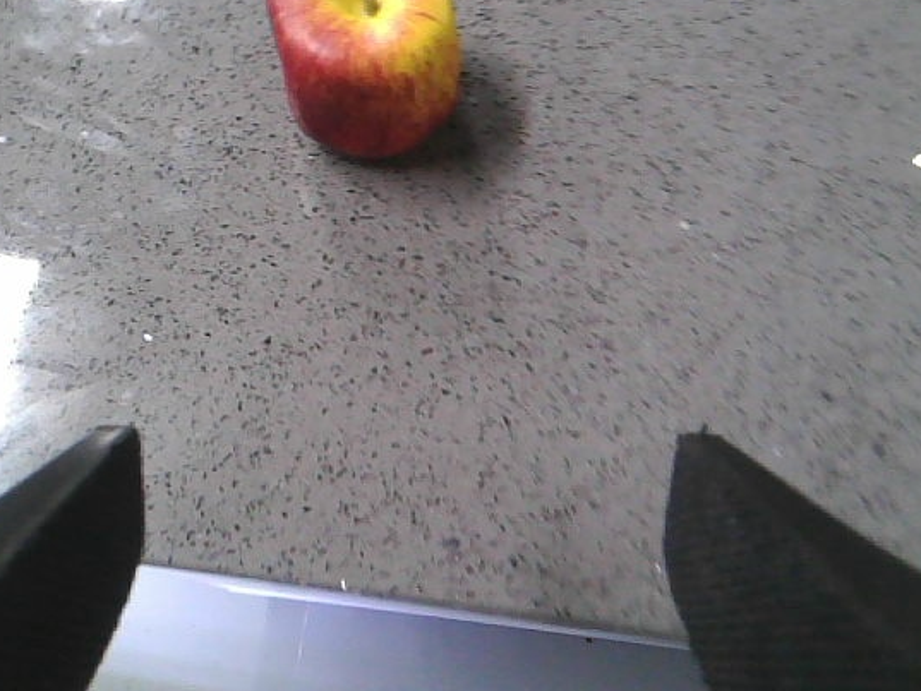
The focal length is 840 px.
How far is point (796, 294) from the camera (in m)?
0.314
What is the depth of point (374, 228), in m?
0.311
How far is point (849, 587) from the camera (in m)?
0.082
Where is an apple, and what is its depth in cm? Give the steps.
Position in the image: (359, 6)
Opposite edges: (282, 63), (455, 22)
Span in pixels = sqrt((455 - 282)^2 + (63 - 22)^2) = 178 px
True span: about 5.8 cm
Depth = focal length * true span / span in pixels = 840 * 5.8 / 178 = 27.4 cm
